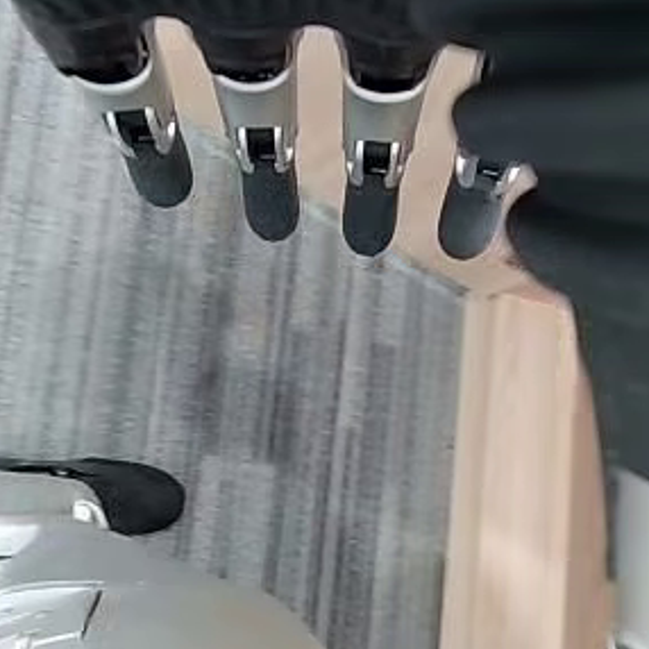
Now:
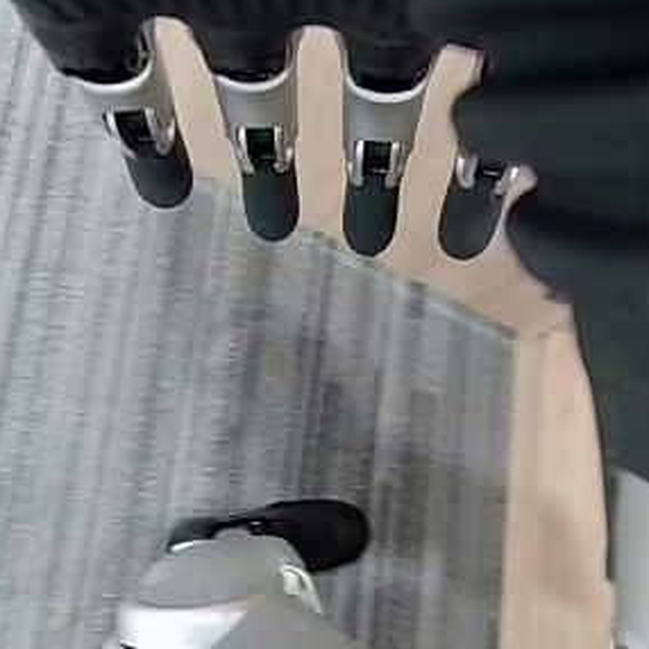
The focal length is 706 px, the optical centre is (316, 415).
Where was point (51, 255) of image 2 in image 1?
[18, 185]
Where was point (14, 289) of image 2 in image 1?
out of view
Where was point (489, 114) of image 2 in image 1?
on the gripper
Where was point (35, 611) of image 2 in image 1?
hidden
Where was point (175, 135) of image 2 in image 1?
on the gripper
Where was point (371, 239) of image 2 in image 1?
on the gripper
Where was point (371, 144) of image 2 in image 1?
on the gripper
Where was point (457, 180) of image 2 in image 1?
on the gripper
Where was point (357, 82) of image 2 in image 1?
on the gripper
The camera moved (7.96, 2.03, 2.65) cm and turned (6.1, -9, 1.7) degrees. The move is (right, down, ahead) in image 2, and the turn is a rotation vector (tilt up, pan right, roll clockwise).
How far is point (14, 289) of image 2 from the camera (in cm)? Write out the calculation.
Same point in image 1: out of view, so can't triangulate
Depth ≈ 63.5 cm
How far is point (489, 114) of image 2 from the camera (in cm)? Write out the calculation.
Same point in image 1: it moves with the camera, so can't triangulate
Depth ≈ 6.1 cm
